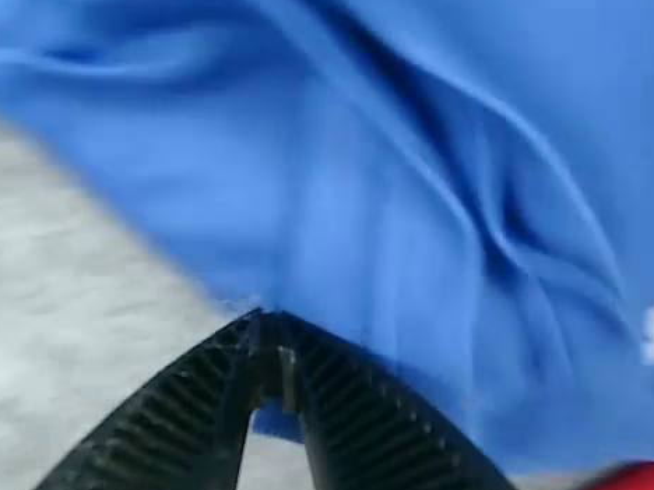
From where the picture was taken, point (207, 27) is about 11.4 centimetres away.
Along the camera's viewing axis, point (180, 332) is 14.6 centimetres out.
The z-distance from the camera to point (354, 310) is 13.0 centimetres.
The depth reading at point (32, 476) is 16.6 centimetres.
